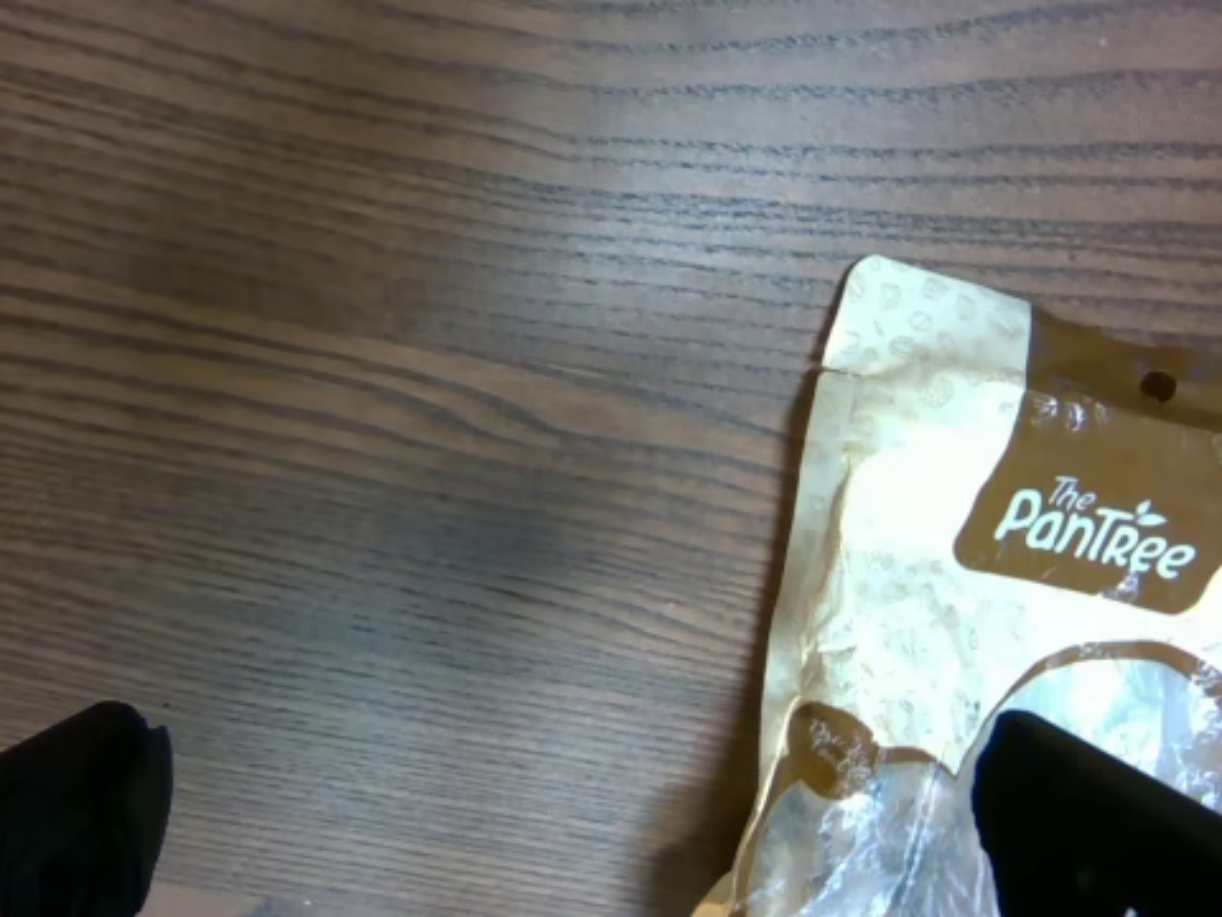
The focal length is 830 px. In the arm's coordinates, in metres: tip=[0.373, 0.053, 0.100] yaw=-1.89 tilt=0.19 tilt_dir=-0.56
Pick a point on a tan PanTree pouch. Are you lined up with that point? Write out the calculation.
Tan PanTree pouch: at (1075, 531)
Spot straight below the gripper: (525, 481)
Error right in the picture ≈ 0.130 m
Error up in the picture ≈ -0.009 m
Picture right, in the arm's axes = (cos(yaw), sin(yaw)) = (cos(-1.89), sin(-1.89)) = (-0.314, -0.949)
Picture up, in the arm's axes = (-sin(yaw), cos(yaw)) = (0.949, -0.314)
Move = error right × picture right + error up × picture up = 0.130 × (-0.314, -0.949) + (-0.009) × (0.949, -0.314) = (-0.049, -0.121) m
New position = tip + move = (0.373, 0.053) + (-0.049, -0.121) = (0.324, -0.068) m
Distance to move = √((-0.049)² + (-0.121)²) = 0.131 m
Lined up (within 0.02 m)? 0.131 ≥ 0.02, so no
